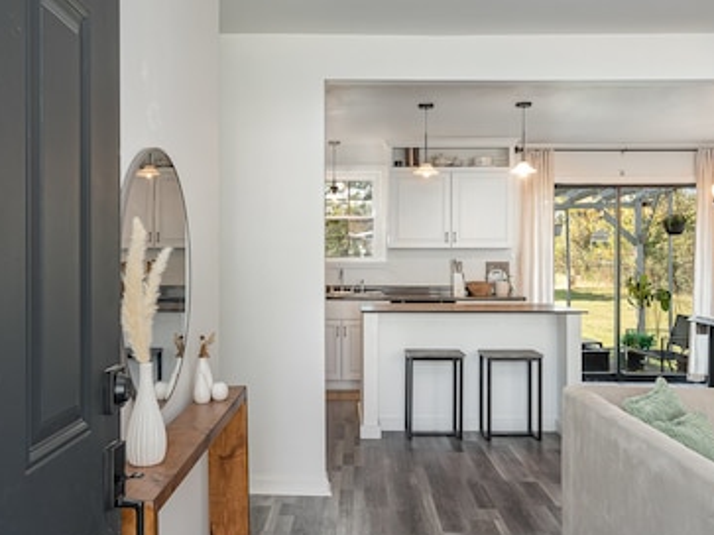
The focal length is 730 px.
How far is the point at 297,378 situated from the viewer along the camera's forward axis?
14.1ft

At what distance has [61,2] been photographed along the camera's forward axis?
974mm

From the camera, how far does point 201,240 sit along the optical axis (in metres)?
2.77

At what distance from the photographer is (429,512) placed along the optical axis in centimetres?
387

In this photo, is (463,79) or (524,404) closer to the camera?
(463,79)

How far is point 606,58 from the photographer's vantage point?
4.41 meters

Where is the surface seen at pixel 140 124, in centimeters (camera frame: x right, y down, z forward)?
(-60, -40, 202)

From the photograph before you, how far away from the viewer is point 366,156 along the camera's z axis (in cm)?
804

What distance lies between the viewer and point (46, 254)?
907 mm

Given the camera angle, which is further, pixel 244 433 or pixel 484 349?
pixel 484 349

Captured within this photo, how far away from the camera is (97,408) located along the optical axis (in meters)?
1.08

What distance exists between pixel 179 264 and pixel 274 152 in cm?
200

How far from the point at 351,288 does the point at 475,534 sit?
4.80 m

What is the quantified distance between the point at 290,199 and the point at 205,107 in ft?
4.77

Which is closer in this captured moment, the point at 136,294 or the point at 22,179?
the point at 22,179

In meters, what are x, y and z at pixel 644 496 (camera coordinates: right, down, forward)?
(0.83, 0.66, 2.12)

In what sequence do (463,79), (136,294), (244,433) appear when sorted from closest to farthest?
(136,294) → (244,433) → (463,79)

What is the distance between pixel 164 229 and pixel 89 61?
1.20 m

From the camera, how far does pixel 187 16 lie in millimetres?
2622

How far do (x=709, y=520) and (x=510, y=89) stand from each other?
4.31 metres

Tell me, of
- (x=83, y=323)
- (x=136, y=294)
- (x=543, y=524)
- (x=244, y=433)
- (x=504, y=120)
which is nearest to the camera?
(x=83, y=323)

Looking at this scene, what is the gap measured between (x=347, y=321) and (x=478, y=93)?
9.29 ft

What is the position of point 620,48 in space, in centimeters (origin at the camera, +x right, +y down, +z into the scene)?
(155, -129, 440)
